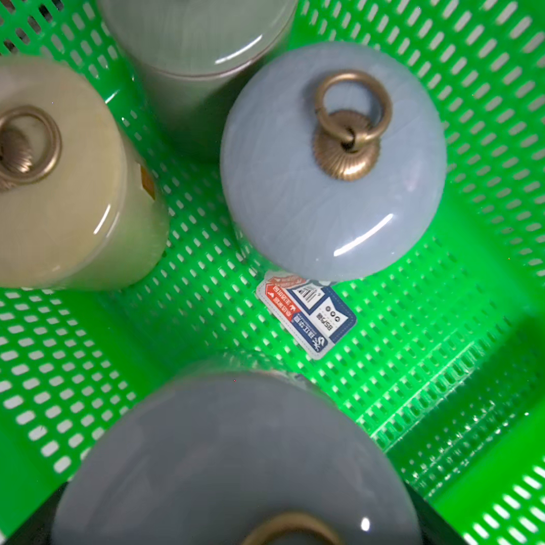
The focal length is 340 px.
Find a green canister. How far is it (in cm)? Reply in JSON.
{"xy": [196, 47], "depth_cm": 12.3}
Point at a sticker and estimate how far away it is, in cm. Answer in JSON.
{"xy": [308, 314], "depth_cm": 20.5}
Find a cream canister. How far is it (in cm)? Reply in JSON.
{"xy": [20, 175], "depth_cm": 11.5}
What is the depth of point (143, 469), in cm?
6.9
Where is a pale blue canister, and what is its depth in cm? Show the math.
Location: (332, 160)
Opposite edges: (313, 45), (354, 278)
Apparent size = √((354 - 313)² + (278 - 45)²) = 237 px
Physical size ≈ 7.7 cm
Distance from the camera = focal length · physical size / apparent size = 340 · 7.7 / 237 = 11.0 cm
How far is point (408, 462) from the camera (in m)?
0.202
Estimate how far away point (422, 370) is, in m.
0.203
